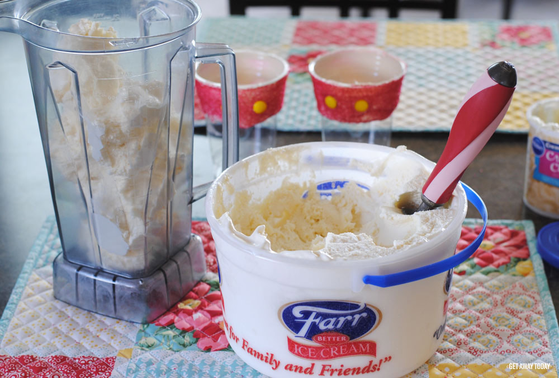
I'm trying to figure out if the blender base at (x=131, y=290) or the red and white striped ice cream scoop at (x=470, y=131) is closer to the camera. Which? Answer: Of the blender base at (x=131, y=290) and the red and white striped ice cream scoop at (x=470, y=131), the lower depth value goes to the red and white striped ice cream scoop.
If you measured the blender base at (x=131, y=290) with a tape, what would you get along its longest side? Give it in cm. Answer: Lengthwise, the blender base at (x=131, y=290) comes in at around 13.1 centimetres.
